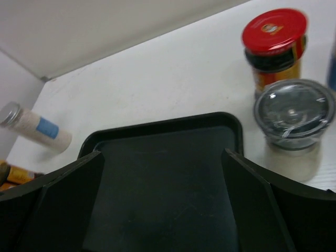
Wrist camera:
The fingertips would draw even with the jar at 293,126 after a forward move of 2.6 cm.
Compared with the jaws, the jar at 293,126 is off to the right.
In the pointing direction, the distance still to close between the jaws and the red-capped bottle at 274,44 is 12.2 cm.
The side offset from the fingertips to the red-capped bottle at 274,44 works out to 11.6 cm to the right.
